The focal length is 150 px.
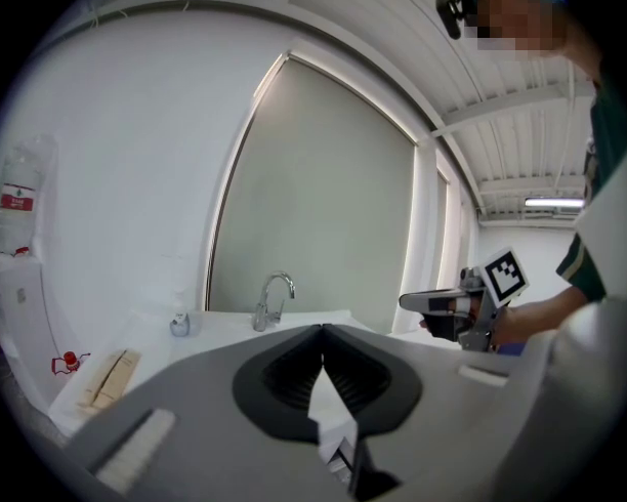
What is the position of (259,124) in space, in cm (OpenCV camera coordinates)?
(-29.6, -69.0, 68.0)

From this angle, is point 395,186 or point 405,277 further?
point 405,277

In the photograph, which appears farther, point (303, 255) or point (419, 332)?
point (419, 332)

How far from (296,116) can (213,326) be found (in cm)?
116.1

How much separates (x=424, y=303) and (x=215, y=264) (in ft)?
2.523

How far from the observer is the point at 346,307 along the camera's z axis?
1.025 metres

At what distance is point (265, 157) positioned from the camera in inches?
28.21

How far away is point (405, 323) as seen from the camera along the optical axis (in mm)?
1263

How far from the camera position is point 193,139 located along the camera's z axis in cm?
42.9

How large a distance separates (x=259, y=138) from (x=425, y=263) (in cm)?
161.0

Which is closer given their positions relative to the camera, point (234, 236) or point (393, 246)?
point (234, 236)

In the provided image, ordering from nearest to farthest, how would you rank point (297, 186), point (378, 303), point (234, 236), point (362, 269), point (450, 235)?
point (234, 236), point (297, 186), point (362, 269), point (378, 303), point (450, 235)

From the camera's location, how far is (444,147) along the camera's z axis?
4.555 feet

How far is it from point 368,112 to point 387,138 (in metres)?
0.293

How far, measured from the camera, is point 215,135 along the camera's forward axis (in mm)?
466

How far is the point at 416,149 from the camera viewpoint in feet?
4.410

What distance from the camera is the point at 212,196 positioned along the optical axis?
497 millimetres

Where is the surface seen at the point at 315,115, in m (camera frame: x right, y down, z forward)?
(0.005, -0.884, 0.813)

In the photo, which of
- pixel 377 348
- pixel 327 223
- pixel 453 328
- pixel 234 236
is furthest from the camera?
pixel 327 223

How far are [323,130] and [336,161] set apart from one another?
0.739 ft

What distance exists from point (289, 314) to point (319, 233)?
0.468 meters

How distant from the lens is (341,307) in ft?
3.293

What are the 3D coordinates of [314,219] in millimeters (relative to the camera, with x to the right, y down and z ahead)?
(3, -178, 863)
